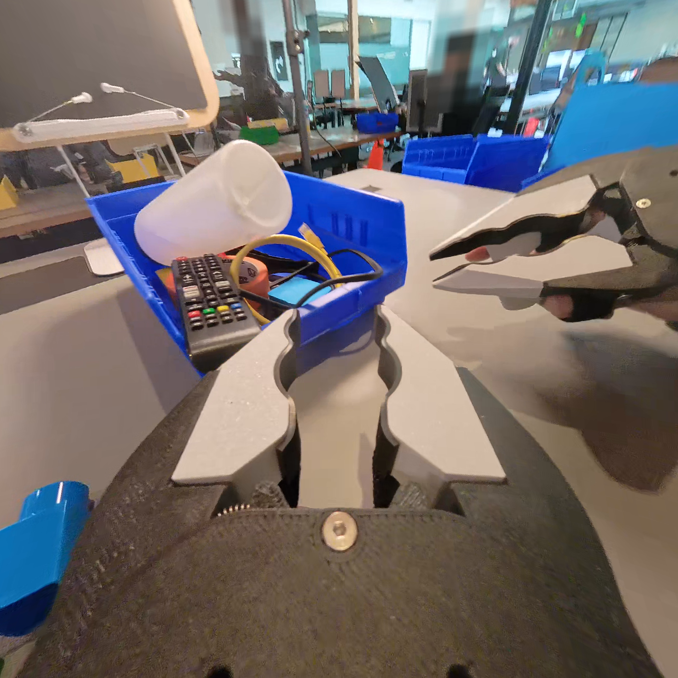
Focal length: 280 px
How far do you reckon the point at 160,66 is from the point at 356,127? [centimeters] Tell me briefly. The straight-line distance between the point at 160,66 and the point at 356,127 is 254.7 cm.
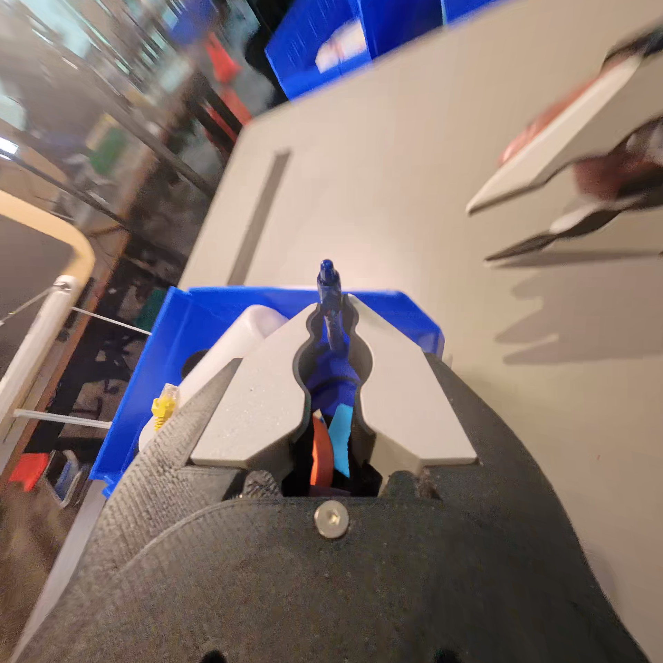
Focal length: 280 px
How far do you reckon the point at 490,87 is from the point at 546,51? [centimeters] Tell me briefly. The straight-line distance between the point at 490,87 and the point at 546,51 is 5.4 cm.
